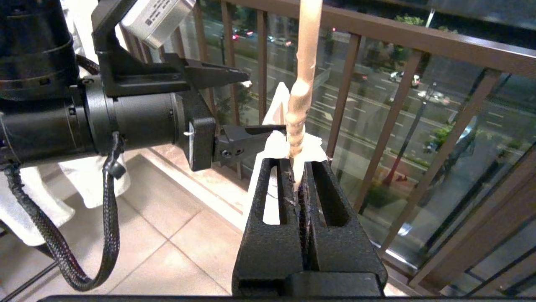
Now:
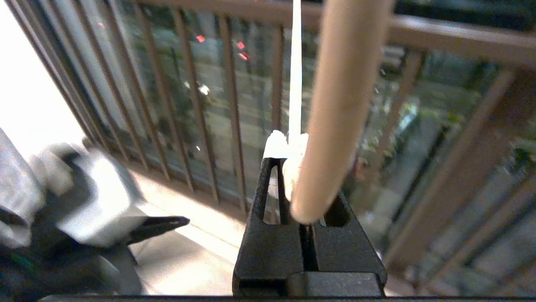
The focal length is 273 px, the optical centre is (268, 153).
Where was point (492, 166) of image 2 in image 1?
out of view
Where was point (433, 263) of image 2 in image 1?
[474, 285]
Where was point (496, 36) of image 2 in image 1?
out of view
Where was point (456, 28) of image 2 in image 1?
out of view
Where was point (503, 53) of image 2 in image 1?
out of view
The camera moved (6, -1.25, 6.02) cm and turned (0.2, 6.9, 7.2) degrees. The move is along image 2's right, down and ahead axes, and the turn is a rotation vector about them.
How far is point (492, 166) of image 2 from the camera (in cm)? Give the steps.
Same point in image 1: out of view, so can't triangulate
Depth by eye ~ 50.5 cm
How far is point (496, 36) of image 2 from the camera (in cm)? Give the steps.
Same point in image 1: out of view, so can't triangulate
Depth by eye ~ 36.9 cm
